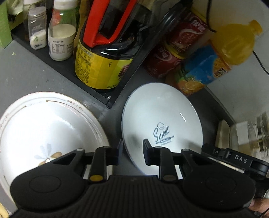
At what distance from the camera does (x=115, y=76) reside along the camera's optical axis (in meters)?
0.18

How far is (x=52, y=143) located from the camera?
167 millimetres

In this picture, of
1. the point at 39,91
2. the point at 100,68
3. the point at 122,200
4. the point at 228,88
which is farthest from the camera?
the point at 228,88

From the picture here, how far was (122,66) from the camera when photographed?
0.17 m

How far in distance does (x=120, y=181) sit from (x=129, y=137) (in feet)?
0.51

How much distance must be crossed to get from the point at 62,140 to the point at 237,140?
1.411ft

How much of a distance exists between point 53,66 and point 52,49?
0.133 ft

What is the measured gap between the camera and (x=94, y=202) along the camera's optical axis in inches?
1.57

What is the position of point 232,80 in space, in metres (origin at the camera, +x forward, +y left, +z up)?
(0.274, -0.291, 0.088)

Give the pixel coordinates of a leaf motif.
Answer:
(57, 154)

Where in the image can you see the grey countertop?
(25, 72)

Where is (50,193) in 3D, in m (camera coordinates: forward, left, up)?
(0.039, 0.039, -0.039)

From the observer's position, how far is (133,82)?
0.28m

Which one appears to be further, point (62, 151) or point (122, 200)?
point (62, 151)

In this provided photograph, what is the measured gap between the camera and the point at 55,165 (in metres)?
0.06

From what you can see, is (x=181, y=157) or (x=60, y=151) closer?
(x=181, y=157)

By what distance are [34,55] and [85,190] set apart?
0.993ft

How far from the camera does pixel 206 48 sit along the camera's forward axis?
191mm

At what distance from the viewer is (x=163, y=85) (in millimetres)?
261
